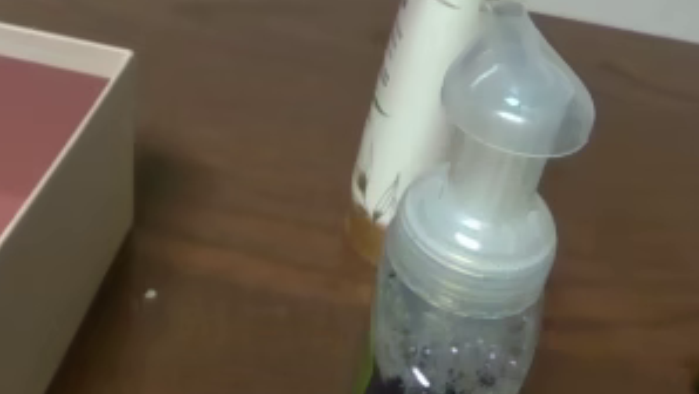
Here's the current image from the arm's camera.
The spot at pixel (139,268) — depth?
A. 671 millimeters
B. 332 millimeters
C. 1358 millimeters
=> B.
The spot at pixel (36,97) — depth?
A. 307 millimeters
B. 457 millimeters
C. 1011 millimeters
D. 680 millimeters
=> A.
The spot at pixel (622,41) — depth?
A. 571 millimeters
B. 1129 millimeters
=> A.
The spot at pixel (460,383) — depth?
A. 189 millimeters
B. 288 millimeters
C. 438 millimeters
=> A.
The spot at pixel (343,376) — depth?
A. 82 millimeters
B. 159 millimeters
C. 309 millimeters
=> C.
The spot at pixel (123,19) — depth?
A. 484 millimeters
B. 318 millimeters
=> A.
